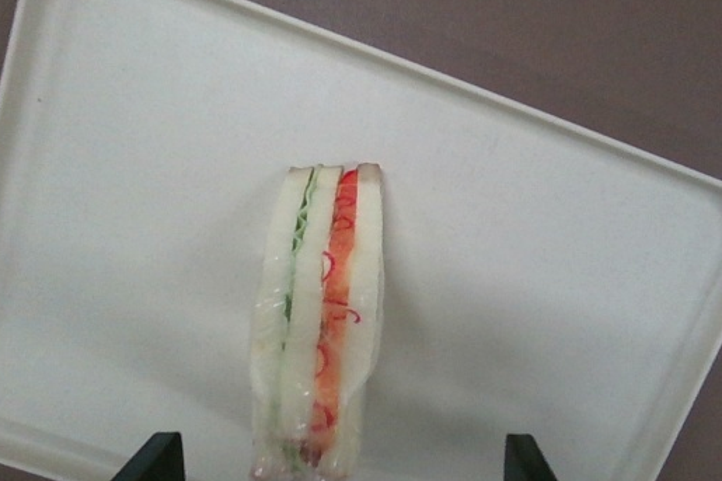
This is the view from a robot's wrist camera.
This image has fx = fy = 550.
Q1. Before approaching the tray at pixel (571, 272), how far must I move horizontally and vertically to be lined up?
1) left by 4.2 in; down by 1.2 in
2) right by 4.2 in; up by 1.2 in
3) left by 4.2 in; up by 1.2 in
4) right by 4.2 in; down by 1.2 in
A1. 2) right by 4.2 in; up by 1.2 in

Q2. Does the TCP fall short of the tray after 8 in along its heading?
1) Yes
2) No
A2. 2) No

